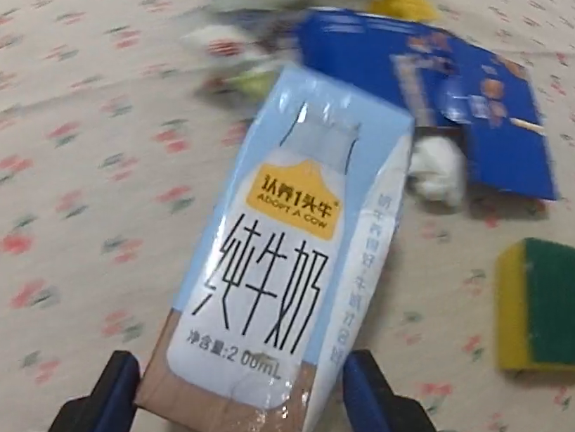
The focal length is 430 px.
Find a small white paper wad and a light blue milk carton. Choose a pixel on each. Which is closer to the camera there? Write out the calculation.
Small white paper wad: pixel (434, 164), depth: about 18.8 cm
Light blue milk carton: pixel (285, 259), depth: about 11.4 cm
Comparison: 11.4 < 18.8
Closer: light blue milk carton
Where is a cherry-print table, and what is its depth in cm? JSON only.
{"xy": [32, 202], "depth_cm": 18.3}
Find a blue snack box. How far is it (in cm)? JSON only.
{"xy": [460, 90], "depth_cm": 18.8}
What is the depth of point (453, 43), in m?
0.195
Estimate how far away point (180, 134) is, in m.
0.200
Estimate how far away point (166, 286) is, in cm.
17.7
